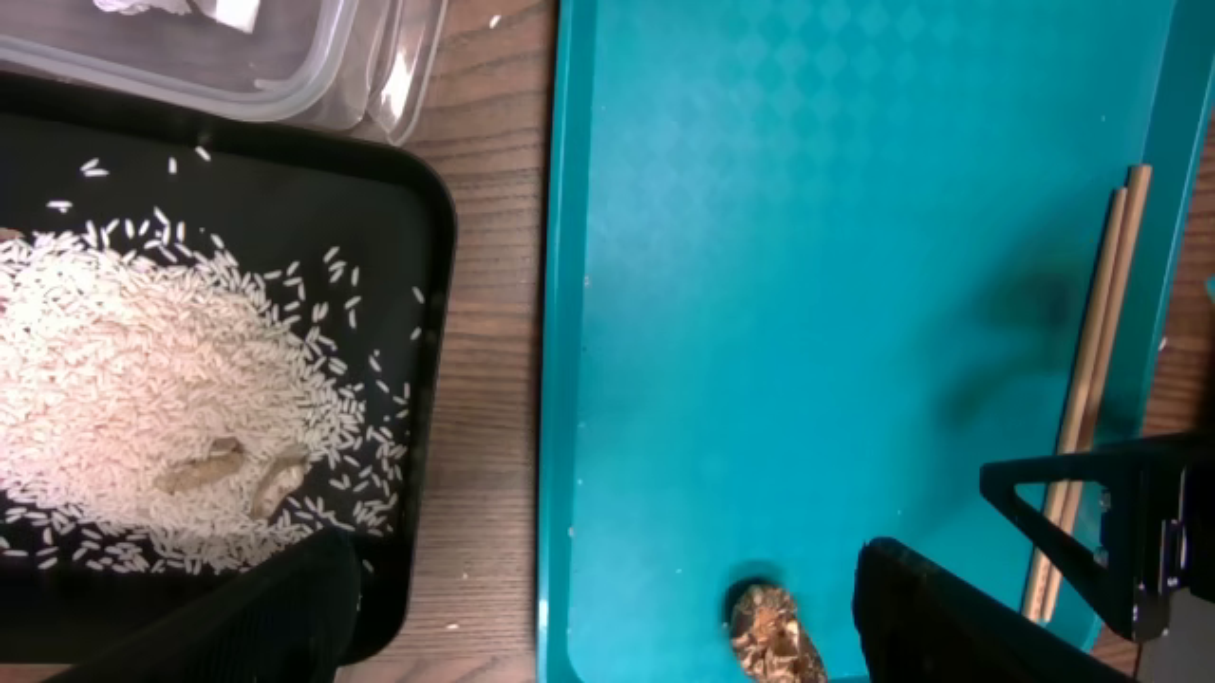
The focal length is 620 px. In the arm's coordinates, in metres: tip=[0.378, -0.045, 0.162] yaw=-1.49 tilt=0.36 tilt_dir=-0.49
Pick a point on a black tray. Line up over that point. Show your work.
Black tray: at (297, 190)
Going straight down, the gripper lands at: (525, 361)
Error right in the picture ≈ -0.084 m
Error up in the picture ≈ 0.067 m
Picture right, in the arm's axes = (cos(yaw), sin(yaw)) = (cos(-1.49), sin(-1.49)) = (0.081, -0.997)
Picture up, in the arm's axes = (-sin(yaw), cos(yaw)) = (0.997, 0.081)
Move = error right * picture right + error up * picture up = -0.084 * (0.081, -0.997) + 0.067 * (0.997, 0.081) = (0.060, 0.089) m
New position = tip + move = (0.378, -0.045) + (0.060, 0.089) = (0.438, 0.044) m
Length of the move = sqrt(0.060^2 + 0.089^2) = 0.107 m
Already lined up (within 0.02 m)? 0.107 >= 0.02, so no
